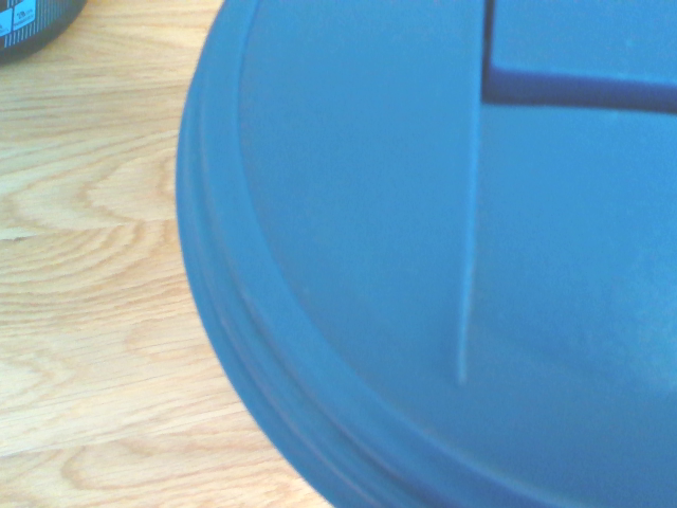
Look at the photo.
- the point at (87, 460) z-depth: 267 mm.
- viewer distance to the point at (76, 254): 300 mm.
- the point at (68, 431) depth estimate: 271 mm.
